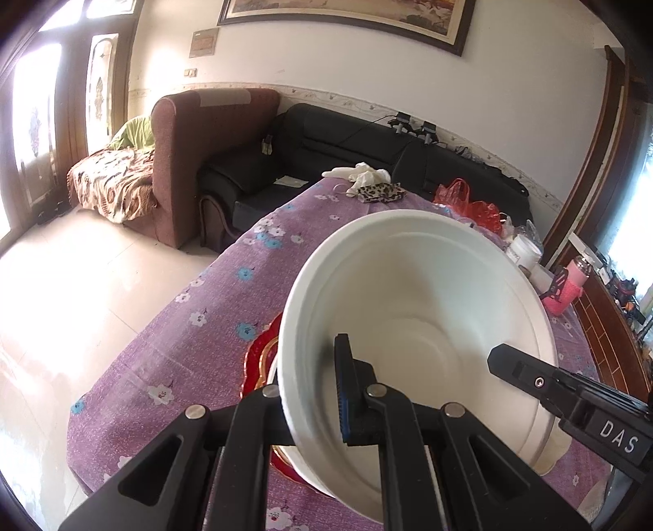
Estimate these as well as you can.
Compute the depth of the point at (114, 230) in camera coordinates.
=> Somewhere near 52.1 in.
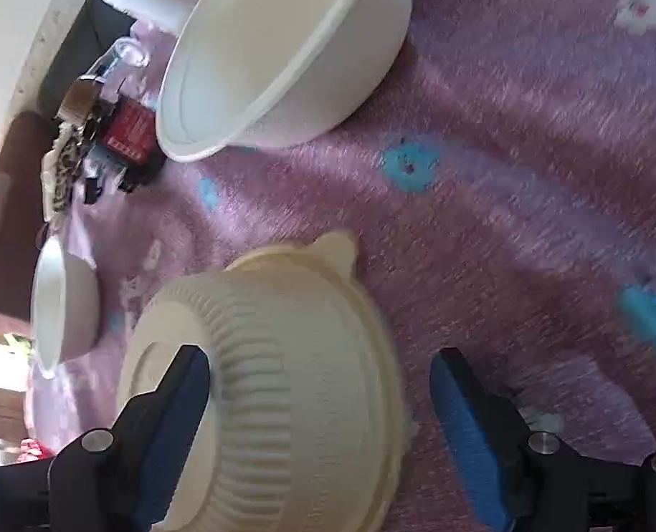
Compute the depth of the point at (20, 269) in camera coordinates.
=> Somewhere near 51.8 in.
